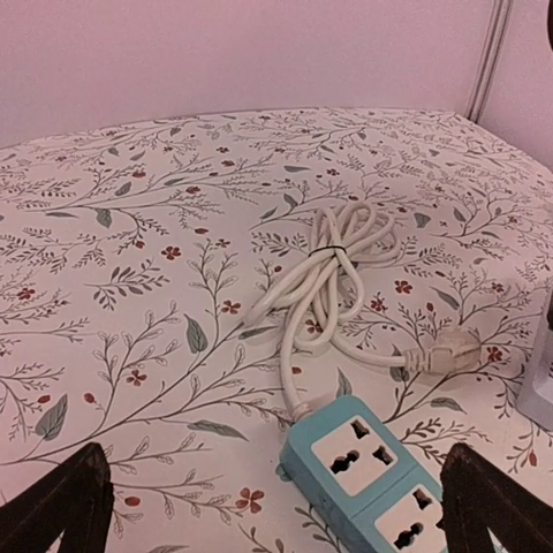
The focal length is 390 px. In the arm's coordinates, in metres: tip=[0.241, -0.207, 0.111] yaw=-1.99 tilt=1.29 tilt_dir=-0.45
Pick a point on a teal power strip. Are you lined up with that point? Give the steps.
Teal power strip: pixel (378, 500)
Going straight down, the gripper lands at: (249, 540)
Gap right in the picture ≈ 0.058 m
Gap up in the picture ≈ 0.013 m
Picture right, in the arm's axes = (cos(yaw), sin(yaw)) = (cos(-1.99), sin(-1.99)) = (-0.407, -0.913)
Picture up, in the arm's axes = (-sin(yaw), cos(yaw)) = (0.913, -0.407)
Move = gap right · picture right + gap up · picture up = 0.058 · (-0.407, -0.913) + 0.013 · (0.913, -0.407) = (-0.012, -0.058) m
Target = tip + move = (0.241, -0.207) + (-0.012, -0.058) = (0.229, -0.265) m
Distance to move = √((-0.012)² + (-0.058)²) = 0.059 m
Lined up (within 0.02 m)? 0.059 ≥ 0.02, so no
